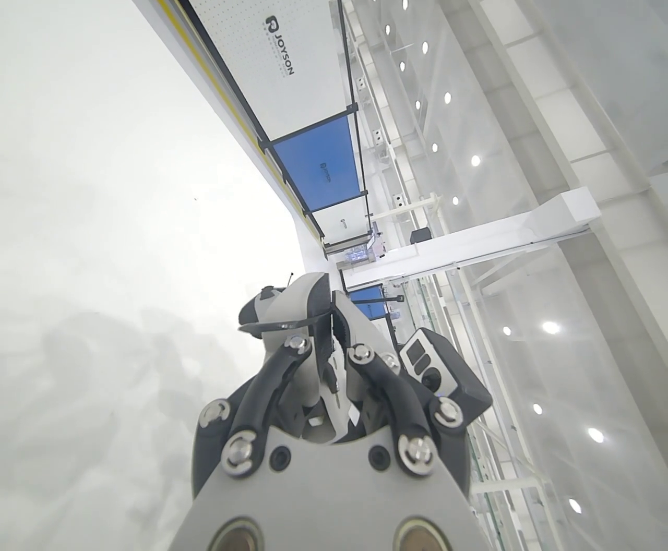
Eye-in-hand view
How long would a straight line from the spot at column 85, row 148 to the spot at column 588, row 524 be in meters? 5.67
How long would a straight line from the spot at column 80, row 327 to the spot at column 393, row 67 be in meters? 6.71
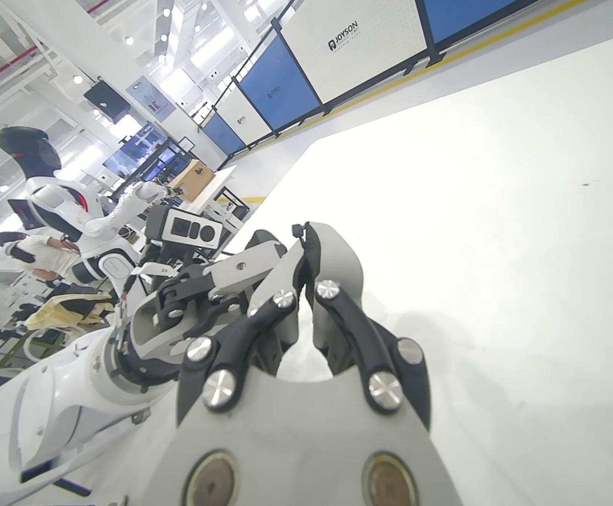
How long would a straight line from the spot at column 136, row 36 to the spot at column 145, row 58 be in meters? 0.31
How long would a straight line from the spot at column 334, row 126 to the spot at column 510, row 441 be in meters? 2.78
